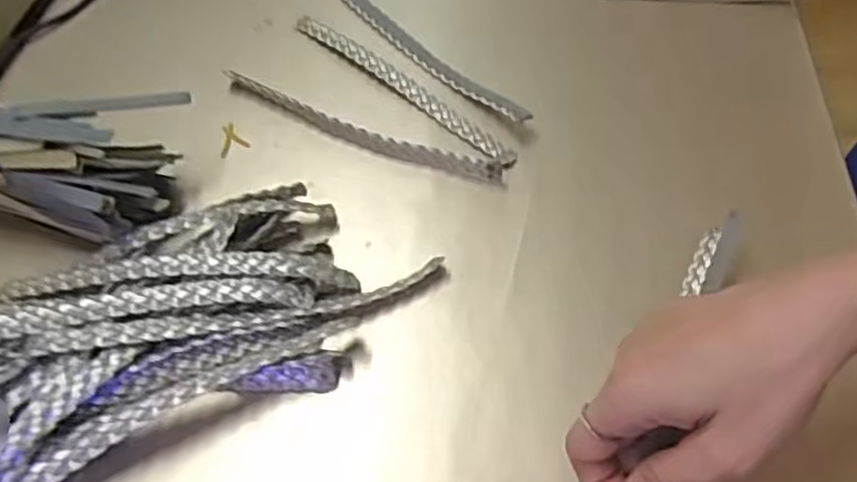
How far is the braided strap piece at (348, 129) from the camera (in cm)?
43.1
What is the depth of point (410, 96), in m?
0.452
